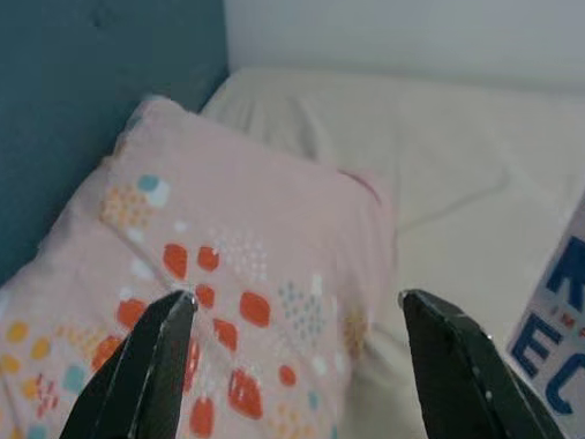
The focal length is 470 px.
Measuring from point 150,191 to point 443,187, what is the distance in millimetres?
456

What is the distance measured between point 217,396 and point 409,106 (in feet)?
2.175

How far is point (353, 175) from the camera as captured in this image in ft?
2.137

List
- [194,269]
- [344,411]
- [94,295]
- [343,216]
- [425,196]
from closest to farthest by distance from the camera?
[94,295], [194,269], [344,411], [343,216], [425,196]

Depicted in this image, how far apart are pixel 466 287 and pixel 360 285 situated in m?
0.155

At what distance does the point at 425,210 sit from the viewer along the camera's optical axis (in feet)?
2.268

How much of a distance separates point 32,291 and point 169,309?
0.315 meters

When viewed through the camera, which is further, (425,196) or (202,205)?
(425,196)

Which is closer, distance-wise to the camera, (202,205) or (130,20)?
(202,205)

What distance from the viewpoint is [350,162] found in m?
0.768

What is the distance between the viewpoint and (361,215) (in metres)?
0.587

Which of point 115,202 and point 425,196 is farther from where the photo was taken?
point 425,196

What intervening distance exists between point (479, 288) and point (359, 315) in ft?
0.589

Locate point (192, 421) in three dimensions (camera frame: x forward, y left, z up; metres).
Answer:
(0.342, 0.074, -0.149)

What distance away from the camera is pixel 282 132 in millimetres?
818

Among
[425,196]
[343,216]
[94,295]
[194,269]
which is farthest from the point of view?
[425,196]

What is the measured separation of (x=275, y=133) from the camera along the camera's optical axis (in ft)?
2.677

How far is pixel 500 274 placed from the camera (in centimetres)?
60.7

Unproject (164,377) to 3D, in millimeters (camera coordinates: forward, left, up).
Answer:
(85, 24, -29)

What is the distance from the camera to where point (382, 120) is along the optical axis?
33.08 inches

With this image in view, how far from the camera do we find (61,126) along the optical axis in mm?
476

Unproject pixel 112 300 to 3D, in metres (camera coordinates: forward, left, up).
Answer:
(0.369, 0.144, -0.066)

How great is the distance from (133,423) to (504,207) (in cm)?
70.8
